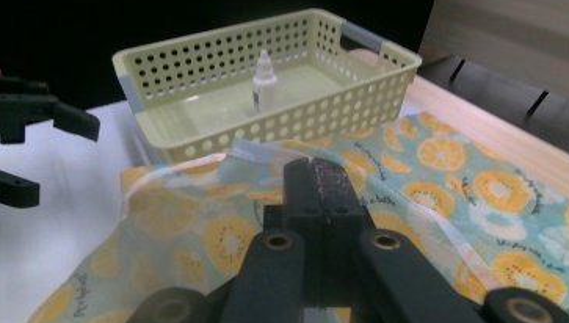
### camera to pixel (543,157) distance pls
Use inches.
Maybe 15.4 in.

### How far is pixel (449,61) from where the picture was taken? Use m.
Estimated at 1.973 m.

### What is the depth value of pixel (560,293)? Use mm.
Close to 245 mm.

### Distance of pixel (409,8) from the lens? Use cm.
That's 118.1 cm.

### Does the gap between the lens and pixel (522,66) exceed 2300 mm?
No

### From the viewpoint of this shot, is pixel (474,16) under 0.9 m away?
No

